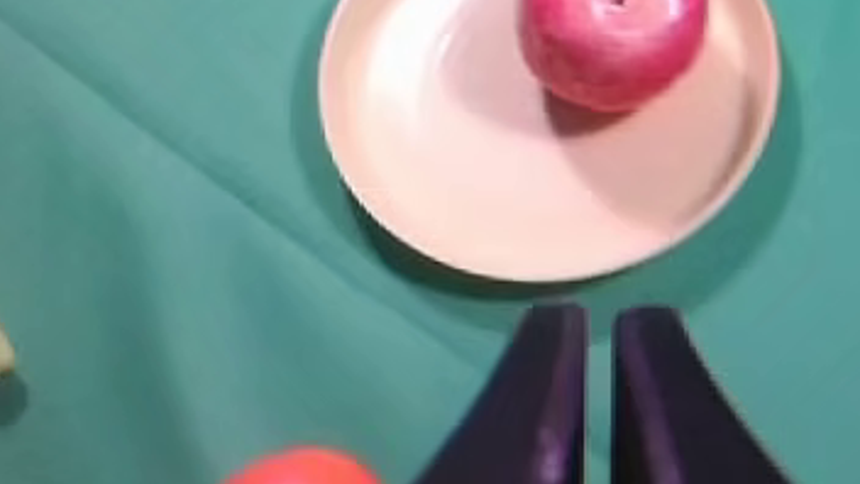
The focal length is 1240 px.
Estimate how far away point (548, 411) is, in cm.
9.8
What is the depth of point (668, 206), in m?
0.474
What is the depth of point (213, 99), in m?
0.508
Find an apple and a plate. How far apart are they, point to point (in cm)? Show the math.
Apple: at (616, 1), depth: about 44.4 cm
Plate: at (511, 184), depth: about 48.3 cm
Gap across the image: about 8.0 cm
Depth gap = 48.3 - 44.4 = 3.9 cm
Distance = sqrt(gap across the image^2 + depth gap^2) = sqrt(8.0^2 + 3.9^2) = 8.9 cm
